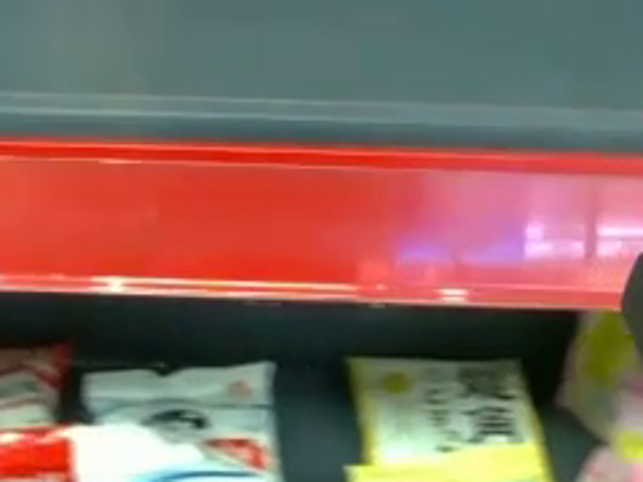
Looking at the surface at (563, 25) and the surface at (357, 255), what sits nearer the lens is the surface at (357, 255).
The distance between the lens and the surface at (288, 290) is 205 mm.
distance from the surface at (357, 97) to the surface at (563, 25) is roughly 68 mm
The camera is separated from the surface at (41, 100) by 200 mm.
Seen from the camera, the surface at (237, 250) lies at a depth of 203 mm.
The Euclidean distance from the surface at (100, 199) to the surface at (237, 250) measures 33 mm.
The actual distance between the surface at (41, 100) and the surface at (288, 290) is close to 71 mm.
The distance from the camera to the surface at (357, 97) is 209 mm.
